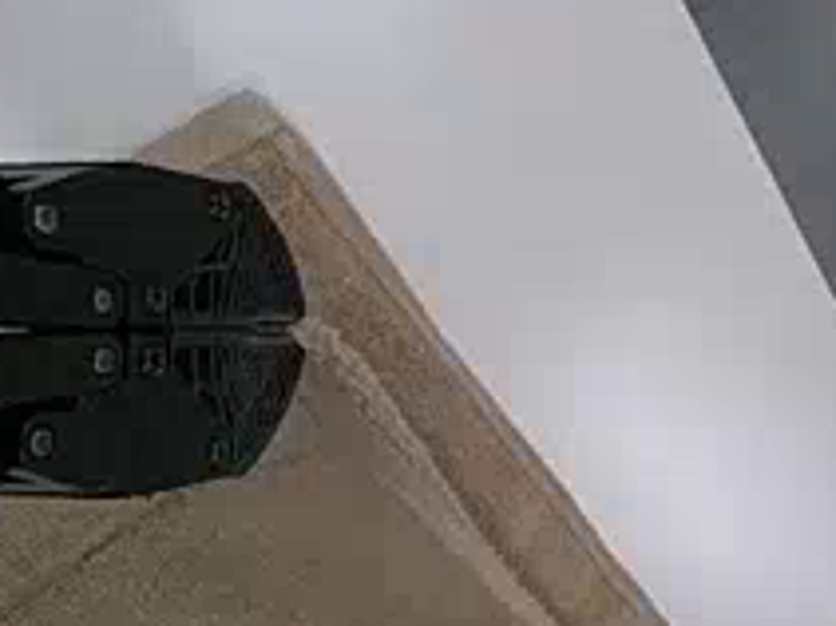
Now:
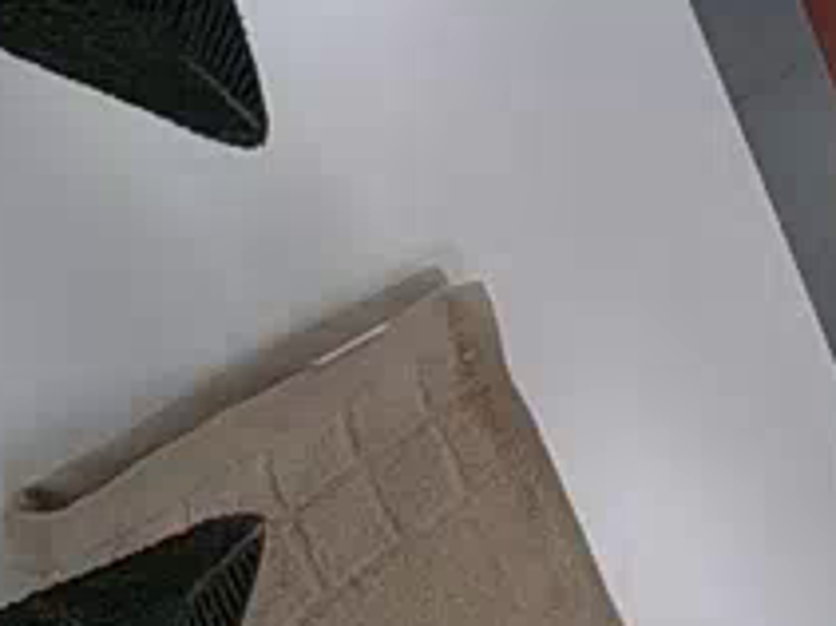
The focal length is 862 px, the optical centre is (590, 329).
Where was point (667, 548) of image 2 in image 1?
[632, 466]
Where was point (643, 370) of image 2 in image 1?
[590, 281]
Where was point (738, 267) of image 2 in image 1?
[692, 160]
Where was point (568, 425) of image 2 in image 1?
[508, 349]
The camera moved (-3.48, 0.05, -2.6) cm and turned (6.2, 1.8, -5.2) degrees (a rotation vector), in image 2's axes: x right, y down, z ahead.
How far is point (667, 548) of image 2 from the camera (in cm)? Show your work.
In image 1: (632, 466)
Lens distortion: small
Corrected for the turn = (632, 466) rotated by (-6.2, -1.8, 5.2) degrees = (588, 566)
Parallax in x = 588 - 667 = -79 px
Pixels from centre = 588 - 590 = -2 px
Depth = (focal length * move right - pixels from centre * move ahead) / parallax = (862 * (-3.48) - (-2) * (-2.6)) / (-79) = (-2999.76 - 5.2) / (-79) = -3004.96 / (-79) = 38.0 cm
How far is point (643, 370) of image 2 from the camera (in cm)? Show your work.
In image 1: (590, 281)
Lens distortion: small
Corrected for the turn = (590, 281) rotated by (-6.2, -1.8, 5.2) degrees = (563, 373)
Parallax in x = 563 - 643 = -80 px
Pixels from centre = 563 - 590 = -27 px
Depth = (focal length * move right - pixels from centre * move ahead) / parallax = (862 * (-3.48) - (-27) * (-2.6)) / (-80) = (-2999.76 - 70.2) / (-80) = -3069.96 / (-80) = 38.4 cm
